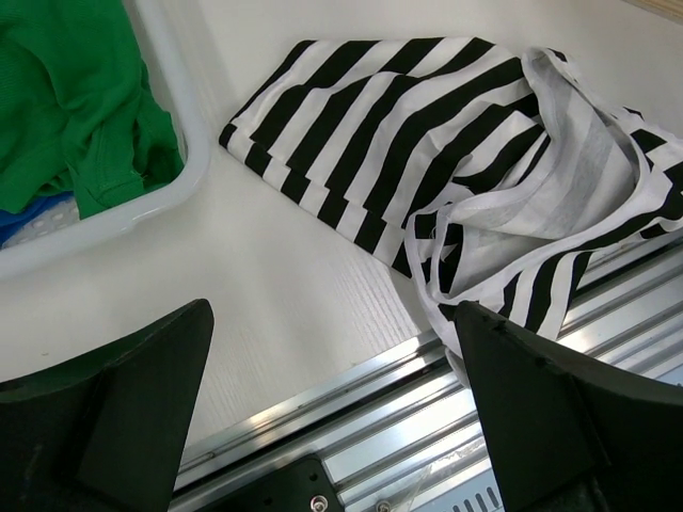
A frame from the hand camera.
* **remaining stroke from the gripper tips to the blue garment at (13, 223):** 150 millimetres.
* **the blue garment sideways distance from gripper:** Left by 261 millimetres.
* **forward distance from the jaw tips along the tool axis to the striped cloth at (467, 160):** 188 millimetres.
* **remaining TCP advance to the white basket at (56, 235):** 87 millimetres.
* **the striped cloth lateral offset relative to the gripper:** Right by 98 millimetres.
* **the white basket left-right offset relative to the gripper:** Left by 170 millimetres.
